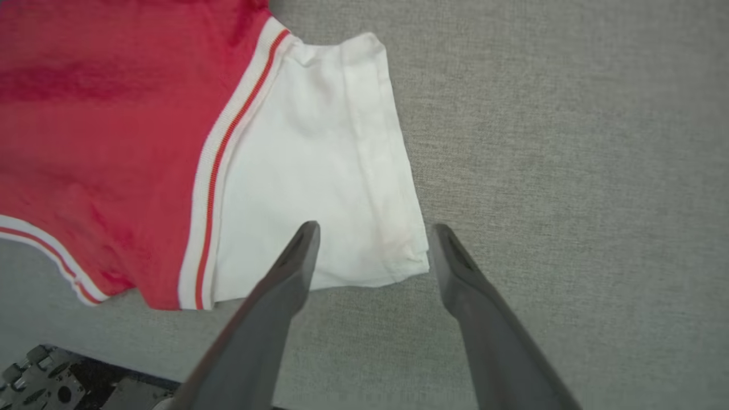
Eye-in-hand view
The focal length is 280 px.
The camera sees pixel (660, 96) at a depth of five inches.
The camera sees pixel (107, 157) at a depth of six inches.
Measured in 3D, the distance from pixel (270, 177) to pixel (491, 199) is five inches.
